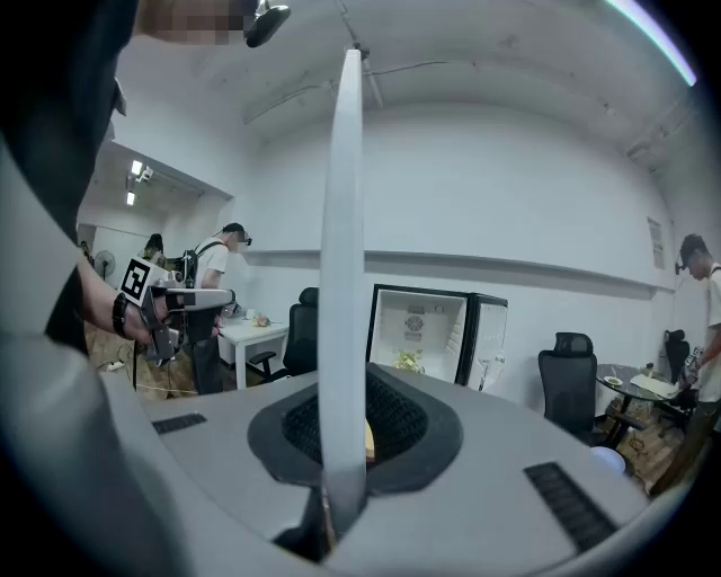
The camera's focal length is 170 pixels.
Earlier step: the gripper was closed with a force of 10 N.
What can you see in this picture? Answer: A fisheye view of a white-walled room with several people wearing caps or gear, tables, office chairs and a small fridge-like cabinet, with part of a gripper in the foreground.
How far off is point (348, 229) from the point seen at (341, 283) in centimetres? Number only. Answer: 2.5
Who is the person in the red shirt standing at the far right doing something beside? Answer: The person at the far right is wearing a white shirt, not a red one, and is standing beside a table.
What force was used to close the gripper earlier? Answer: 10 N.
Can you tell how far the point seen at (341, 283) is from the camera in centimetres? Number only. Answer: 7.2
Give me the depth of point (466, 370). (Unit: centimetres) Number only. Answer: 54.2
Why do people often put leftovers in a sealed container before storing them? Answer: A sealed container keeps the food from drying out and stops smells from spreading.
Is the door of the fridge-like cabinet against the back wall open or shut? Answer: Open.
